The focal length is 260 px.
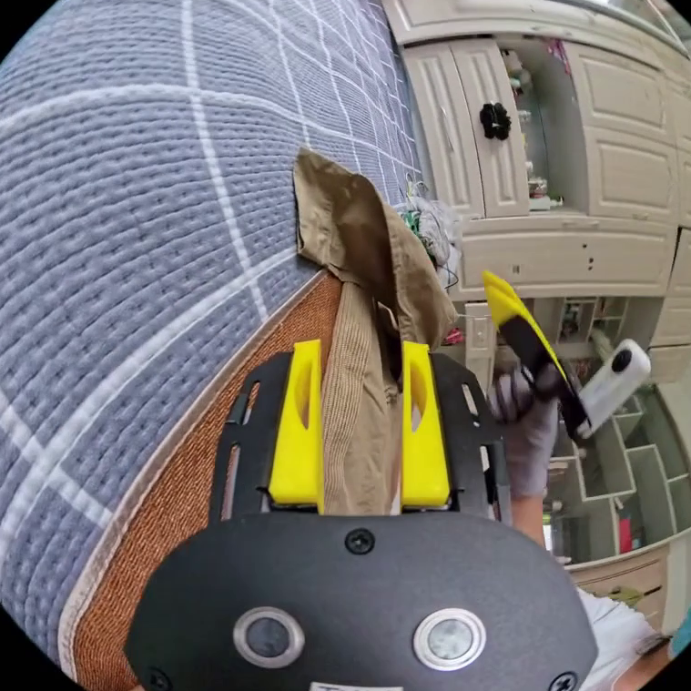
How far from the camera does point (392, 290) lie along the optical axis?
0.550 m

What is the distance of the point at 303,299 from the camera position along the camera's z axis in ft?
1.387

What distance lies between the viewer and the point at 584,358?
2521 millimetres

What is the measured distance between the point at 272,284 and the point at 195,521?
0.311m

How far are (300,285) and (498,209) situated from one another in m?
2.039

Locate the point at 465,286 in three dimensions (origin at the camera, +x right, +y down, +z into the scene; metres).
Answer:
(1.074, -0.532, 2.112)

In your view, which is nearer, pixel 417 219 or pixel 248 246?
pixel 248 246

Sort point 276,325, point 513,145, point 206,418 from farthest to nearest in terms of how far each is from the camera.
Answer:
point 513,145
point 276,325
point 206,418

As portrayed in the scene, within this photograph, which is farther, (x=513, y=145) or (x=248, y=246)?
(x=513, y=145)

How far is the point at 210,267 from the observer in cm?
25.3

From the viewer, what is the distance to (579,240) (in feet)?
4.809

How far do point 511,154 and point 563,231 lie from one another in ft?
2.489

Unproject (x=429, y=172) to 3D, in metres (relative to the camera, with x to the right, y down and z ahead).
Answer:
(0.651, -1.387, 1.710)

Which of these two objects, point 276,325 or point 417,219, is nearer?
point 276,325

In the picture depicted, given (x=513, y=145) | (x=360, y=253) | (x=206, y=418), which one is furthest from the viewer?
(x=513, y=145)

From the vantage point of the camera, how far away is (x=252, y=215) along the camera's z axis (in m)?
0.308

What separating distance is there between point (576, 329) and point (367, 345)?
3589 millimetres

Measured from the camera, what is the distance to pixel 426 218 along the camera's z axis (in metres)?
1.325

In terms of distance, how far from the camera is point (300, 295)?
16.45 inches

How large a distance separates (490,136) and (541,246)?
98.2cm

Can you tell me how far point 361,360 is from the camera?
1.807ft

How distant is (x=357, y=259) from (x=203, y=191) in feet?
1.130

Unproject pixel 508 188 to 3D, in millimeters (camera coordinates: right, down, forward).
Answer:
(1262, -1236, 1535)
